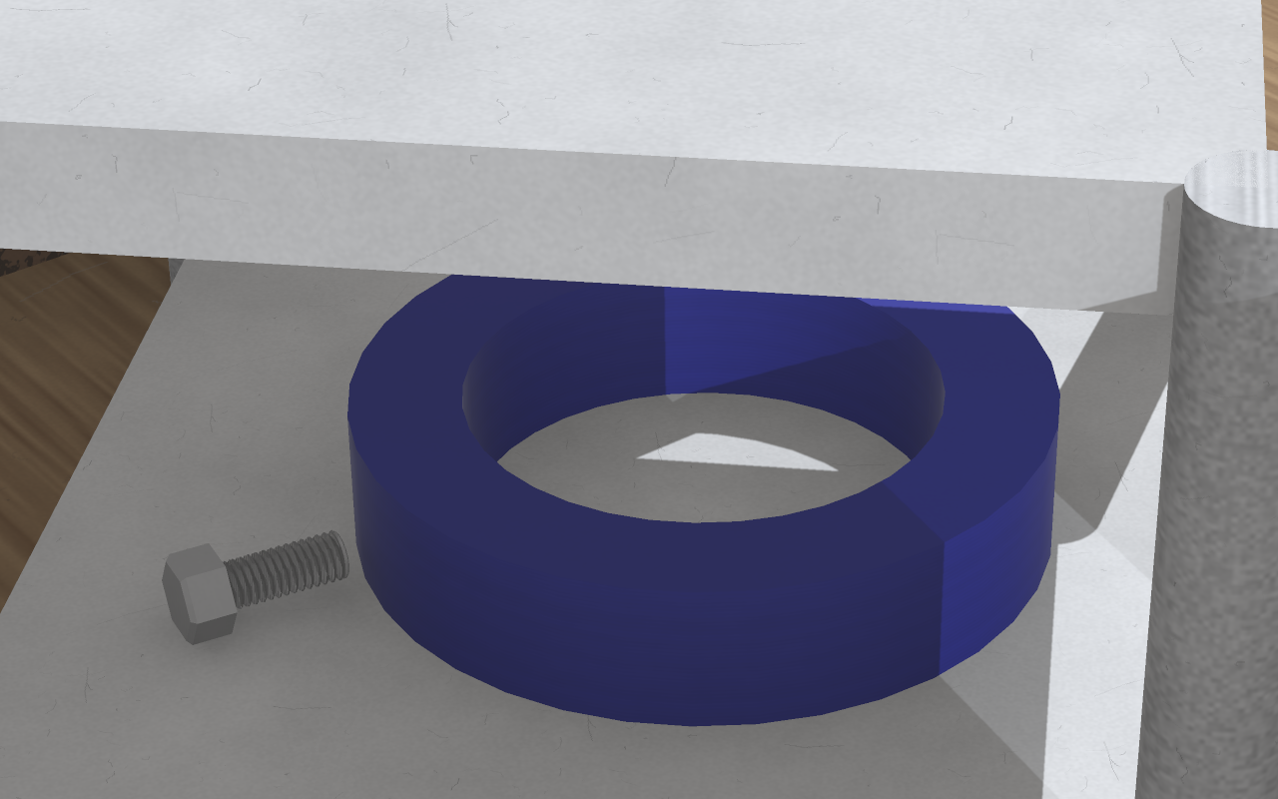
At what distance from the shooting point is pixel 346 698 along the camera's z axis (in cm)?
50.4

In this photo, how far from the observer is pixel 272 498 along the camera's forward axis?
1.807 ft

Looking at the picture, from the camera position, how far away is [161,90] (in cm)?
34.3

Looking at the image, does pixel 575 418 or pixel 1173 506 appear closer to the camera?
pixel 1173 506

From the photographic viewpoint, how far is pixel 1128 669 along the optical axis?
0.508 meters

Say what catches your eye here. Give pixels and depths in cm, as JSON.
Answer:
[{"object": "bolt", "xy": [244, 581], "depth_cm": 51.6}]

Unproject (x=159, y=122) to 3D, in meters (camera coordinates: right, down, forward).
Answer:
(-0.048, -0.028, 0.337)

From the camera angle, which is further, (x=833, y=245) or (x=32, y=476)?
(x=32, y=476)

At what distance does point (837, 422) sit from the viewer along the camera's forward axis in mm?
568

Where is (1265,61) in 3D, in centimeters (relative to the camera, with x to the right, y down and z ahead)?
(13.3, -7.2, 71.6)

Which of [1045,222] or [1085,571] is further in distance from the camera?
[1085,571]

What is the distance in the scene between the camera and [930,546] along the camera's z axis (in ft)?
1.619

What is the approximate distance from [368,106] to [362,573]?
0.662 ft

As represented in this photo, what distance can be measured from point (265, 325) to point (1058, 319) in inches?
5.53

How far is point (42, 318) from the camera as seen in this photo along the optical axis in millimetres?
631

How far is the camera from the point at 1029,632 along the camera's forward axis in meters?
0.516

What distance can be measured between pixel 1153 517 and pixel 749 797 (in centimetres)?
9.7

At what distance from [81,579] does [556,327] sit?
89 millimetres
